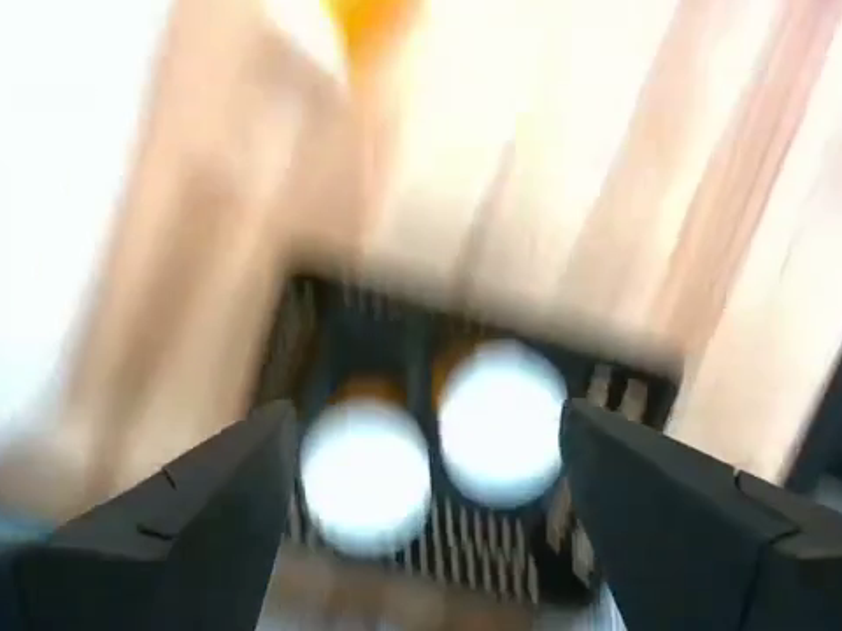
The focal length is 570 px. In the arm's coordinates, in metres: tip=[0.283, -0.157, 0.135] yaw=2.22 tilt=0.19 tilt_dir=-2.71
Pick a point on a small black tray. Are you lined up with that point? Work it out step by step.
Small black tray: pixel (349, 332)
Where the gripper would land: (391, 313)
Offset right in the picture: about -0.017 m
Offset up in the picture: about -0.008 m
Picture right, in the arm's axes = (cos(yaw), sin(yaw)) = (cos(2.22), sin(2.22)) = (-0.605, 0.797)
Picture up, in the arm's axes = (-sin(yaw), cos(yaw)) = (-0.797, -0.605)
Move = offset right * picture right + offset up * picture up = -0.017 * (-0.605, 0.797) + (-0.008) * (-0.797, -0.605) = (0.017, -0.009) m
Target = tip + move = (0.283, -0.157) + (0.017, -0.009) = (0.300, -0.166) m
Length of the move = sqrt(0.017^2 + (-0.009)^2) = 0.019 m
Lined up (within 0.02 m)? 0.019 < 0.02, so yes
